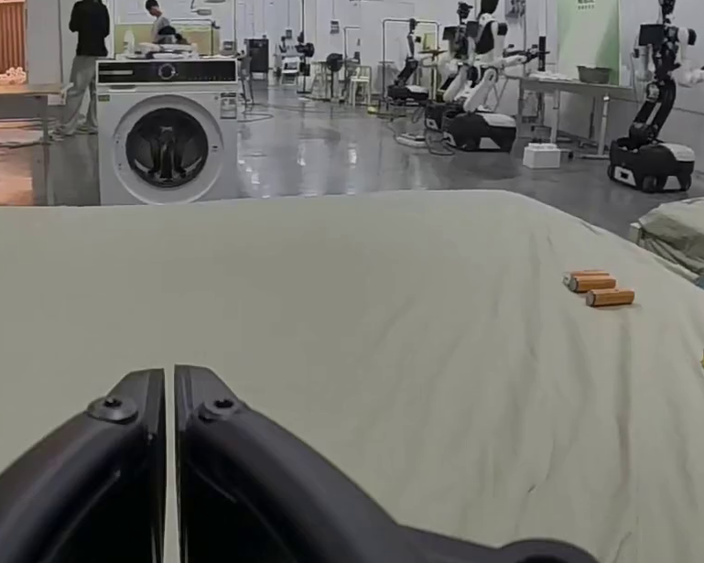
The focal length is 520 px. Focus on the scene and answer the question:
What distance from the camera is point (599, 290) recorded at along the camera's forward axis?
697mm

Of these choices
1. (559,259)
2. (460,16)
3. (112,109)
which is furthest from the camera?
(460,16)

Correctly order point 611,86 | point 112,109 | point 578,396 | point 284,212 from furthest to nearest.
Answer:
1. point 611,86
2. point 112,109
3. point 284,212
4. point 578,396

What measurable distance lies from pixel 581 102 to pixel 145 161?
5.251 m

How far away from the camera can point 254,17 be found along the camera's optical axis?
737.6 centimetres

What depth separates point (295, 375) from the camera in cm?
50.3

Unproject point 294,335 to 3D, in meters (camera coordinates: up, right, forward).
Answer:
(-0.059, -0.061, 0.573)

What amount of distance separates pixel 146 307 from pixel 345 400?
0.883 feet

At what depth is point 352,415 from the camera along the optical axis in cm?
46.0

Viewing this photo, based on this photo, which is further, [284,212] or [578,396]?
[284,212]

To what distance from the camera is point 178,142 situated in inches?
83.52

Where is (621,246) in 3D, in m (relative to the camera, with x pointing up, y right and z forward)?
(0.034, 0.493, 0.897)

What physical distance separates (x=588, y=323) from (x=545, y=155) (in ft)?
13.557

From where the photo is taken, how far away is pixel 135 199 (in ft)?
6.629

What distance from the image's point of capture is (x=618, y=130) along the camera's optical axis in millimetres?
4858

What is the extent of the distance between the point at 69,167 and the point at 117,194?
6.941 ft

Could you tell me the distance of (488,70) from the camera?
15.758ft

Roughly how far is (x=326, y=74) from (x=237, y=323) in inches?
306.35

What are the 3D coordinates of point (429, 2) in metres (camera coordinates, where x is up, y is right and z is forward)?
(4.497, 1.551, 7.944)

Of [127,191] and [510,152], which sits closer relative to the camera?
[127,191]

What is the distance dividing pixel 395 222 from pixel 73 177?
3.181 metres

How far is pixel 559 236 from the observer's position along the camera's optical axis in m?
0.946

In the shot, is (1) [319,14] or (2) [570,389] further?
(1) [319,14]
